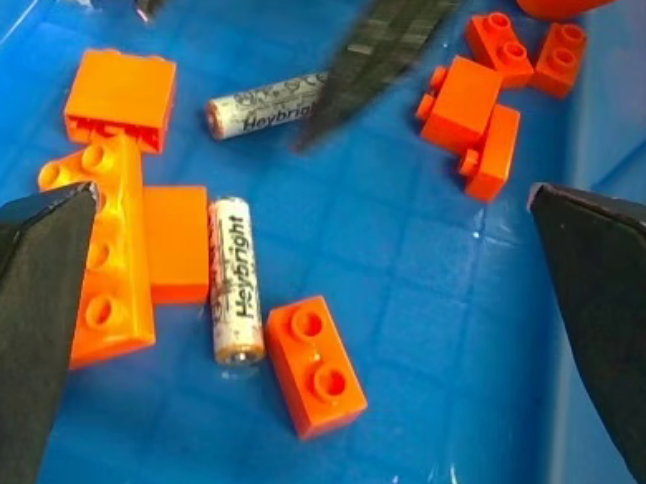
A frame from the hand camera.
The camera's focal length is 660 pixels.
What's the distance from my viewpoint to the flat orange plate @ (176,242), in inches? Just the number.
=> 6.8
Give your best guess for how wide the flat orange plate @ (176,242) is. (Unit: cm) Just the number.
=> 1.5
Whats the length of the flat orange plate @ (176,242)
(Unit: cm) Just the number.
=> 3.2
